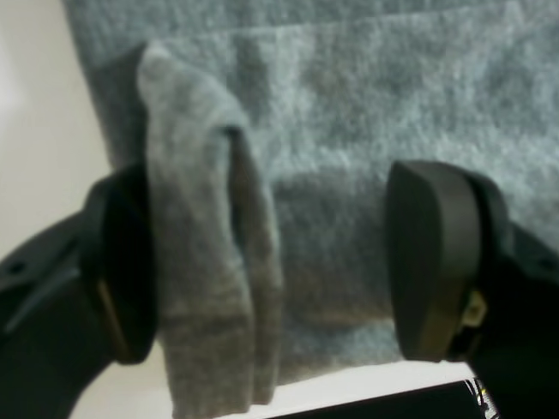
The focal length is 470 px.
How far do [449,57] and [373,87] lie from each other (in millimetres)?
27

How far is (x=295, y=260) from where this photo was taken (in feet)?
0.40

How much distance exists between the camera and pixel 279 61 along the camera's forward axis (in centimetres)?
11.7

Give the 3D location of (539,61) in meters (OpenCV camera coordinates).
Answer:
(0.070, -0.040, 0.123)

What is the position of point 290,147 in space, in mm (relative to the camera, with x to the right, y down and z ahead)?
(3, -16, 118)

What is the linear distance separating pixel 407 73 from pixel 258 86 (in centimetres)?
4.0

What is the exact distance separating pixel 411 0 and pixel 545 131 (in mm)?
51

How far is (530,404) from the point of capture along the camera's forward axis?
0.08 metres

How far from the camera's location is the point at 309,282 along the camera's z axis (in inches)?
4.80

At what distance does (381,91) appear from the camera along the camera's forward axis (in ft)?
0.39

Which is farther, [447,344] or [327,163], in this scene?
[327,163]

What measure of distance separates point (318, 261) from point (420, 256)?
0.04 metres

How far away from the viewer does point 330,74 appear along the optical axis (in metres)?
0.12

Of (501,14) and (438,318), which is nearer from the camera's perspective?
(438,318)

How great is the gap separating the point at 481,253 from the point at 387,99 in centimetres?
5.5

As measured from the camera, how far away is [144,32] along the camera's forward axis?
11.4 centimetres

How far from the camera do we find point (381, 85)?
0.393ft

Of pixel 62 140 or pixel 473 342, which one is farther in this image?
pixel 62 140

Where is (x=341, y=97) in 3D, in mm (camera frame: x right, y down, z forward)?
(16, -28, 118)

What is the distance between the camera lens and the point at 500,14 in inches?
4.93

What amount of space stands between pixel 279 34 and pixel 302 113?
0.02 metres
